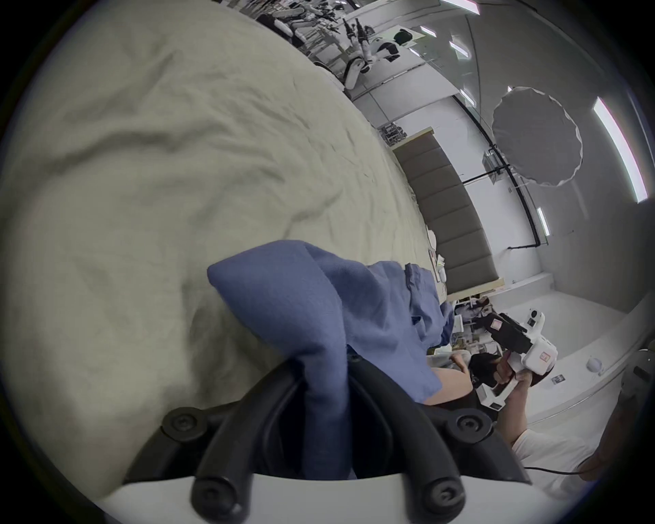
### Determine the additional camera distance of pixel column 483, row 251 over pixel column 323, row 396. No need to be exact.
~33 in.

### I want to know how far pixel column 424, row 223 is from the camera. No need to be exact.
~43 in.

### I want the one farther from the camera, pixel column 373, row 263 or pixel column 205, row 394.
Pixel column 373, row 263.

